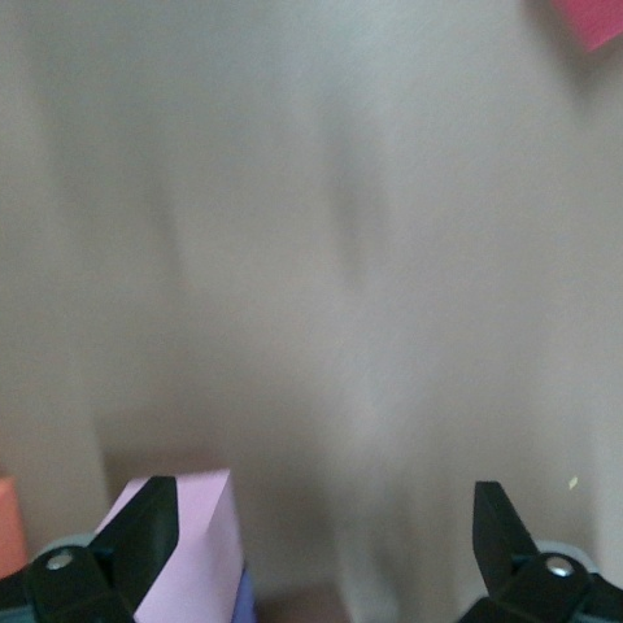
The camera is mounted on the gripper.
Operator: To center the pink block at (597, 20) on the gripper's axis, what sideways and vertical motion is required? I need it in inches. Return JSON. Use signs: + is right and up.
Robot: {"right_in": 4.8, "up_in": 7.7}
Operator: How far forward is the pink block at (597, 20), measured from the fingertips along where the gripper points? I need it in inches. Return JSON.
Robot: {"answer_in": 3.5}
